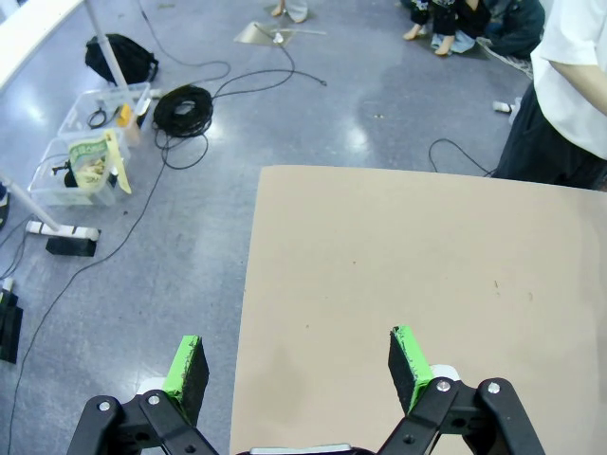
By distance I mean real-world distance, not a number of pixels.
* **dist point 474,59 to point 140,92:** 2.22 meters
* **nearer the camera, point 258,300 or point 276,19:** point 258,300
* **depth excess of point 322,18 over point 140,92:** 0.49 meters
